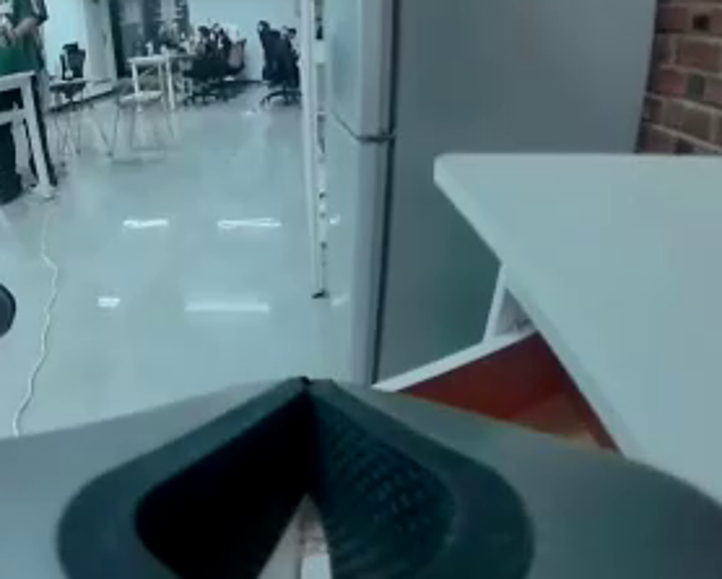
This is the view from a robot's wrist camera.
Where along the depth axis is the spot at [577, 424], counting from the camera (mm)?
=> 332 mm
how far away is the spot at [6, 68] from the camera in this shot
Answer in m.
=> 1.412 m
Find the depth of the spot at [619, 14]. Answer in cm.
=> 48.5 cm
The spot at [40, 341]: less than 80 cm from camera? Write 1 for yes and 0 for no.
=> 0
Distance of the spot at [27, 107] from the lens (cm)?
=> 155.4 cm
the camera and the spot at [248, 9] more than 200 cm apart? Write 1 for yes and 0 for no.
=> 1
